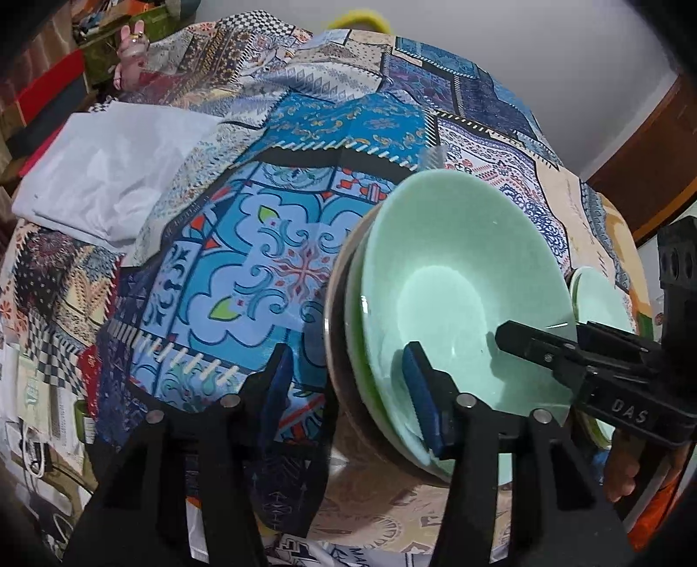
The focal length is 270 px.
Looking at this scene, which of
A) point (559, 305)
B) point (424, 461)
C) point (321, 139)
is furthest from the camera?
point (321, 139)

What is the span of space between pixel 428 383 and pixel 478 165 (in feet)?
0.904

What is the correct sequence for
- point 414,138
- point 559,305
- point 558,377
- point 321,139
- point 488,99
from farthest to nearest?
point 488,99, point 414,138, point 321,139, point 559,305, point 558,377

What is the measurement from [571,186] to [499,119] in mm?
251

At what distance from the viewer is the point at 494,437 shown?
0.183 ft

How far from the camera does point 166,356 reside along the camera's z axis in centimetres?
11.6

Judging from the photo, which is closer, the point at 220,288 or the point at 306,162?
the point at 220,288

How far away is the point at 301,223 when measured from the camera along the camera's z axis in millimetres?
170

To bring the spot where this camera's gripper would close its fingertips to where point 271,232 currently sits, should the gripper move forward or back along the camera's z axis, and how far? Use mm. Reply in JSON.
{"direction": "forward", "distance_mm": 34}

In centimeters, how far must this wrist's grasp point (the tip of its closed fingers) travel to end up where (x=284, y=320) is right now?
3.8

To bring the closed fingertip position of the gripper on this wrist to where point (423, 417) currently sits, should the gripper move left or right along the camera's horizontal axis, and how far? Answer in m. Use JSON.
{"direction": "right", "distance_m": 0.025}

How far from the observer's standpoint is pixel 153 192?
0.303m

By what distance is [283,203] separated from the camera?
178 mm

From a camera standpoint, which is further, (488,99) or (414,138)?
(488,99)

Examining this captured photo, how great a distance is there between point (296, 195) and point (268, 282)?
73 millimetres

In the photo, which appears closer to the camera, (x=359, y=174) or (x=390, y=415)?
(x=390, y=415)

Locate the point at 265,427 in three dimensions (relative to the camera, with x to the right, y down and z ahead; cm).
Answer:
(-2.6, 4.5, 7.2)

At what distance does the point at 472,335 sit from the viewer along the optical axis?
0.144m

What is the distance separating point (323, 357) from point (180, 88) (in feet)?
2.298

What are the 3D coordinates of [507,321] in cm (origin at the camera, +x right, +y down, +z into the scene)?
(9.4, 2.4, 13.8)

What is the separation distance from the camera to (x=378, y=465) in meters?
0.114

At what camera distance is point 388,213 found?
0.103 metres

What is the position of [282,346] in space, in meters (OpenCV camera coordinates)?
(-0.029, 0.028, 0.111)

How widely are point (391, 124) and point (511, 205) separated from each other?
17.1 centimetres

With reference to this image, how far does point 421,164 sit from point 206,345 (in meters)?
0.228

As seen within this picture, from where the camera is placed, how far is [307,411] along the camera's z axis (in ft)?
0.393

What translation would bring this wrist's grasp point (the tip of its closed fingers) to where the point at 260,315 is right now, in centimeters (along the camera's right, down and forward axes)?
(-4.8, -1.7, 0.7)
